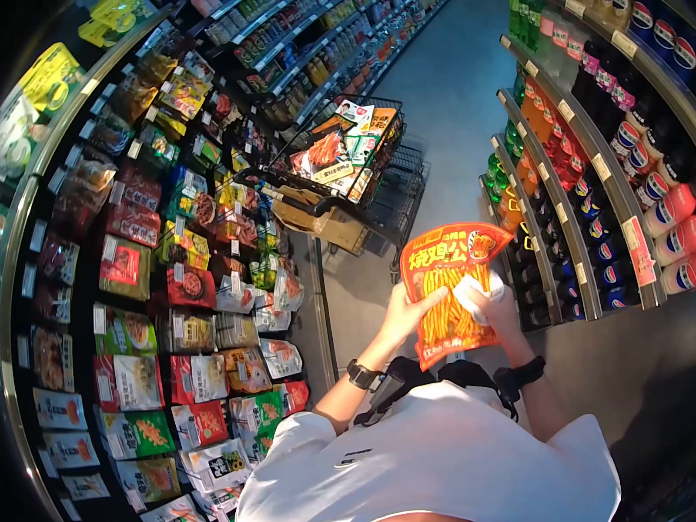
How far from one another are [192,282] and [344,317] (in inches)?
41.30

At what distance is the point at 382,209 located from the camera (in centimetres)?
140.3

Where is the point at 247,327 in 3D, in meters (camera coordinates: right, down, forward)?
(-0.491, 0.315, 1.210)

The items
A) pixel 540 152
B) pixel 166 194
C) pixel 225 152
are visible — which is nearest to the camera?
pixel 540 152

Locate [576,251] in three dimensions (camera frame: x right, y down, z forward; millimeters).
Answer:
(693, -35, 594)

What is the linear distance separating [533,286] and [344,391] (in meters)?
1.059

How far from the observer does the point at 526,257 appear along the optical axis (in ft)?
3.455

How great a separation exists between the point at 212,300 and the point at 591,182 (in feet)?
4.526

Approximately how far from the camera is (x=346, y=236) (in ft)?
3.486

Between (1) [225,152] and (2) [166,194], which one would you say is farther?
(1) [225,152]

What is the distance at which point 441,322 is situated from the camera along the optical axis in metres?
0.463

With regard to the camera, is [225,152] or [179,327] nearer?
[179,327]

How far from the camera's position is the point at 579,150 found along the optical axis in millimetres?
495

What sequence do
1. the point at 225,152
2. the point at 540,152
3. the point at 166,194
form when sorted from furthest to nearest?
the point at 225,152 → the point at 166,194 → the point at 540,152

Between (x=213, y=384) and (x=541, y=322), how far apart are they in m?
1.408

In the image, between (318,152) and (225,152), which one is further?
(225,152)

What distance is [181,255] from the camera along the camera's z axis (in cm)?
97.1

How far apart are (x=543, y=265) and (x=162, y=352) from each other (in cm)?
161.1

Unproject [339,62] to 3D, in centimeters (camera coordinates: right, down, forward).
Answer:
(-11.0, -157.0, 169.5)

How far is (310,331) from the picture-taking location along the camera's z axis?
155.7 cm

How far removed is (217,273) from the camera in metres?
1.186

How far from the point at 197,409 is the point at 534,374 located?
3.528 ft

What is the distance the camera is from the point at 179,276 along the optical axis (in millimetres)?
804
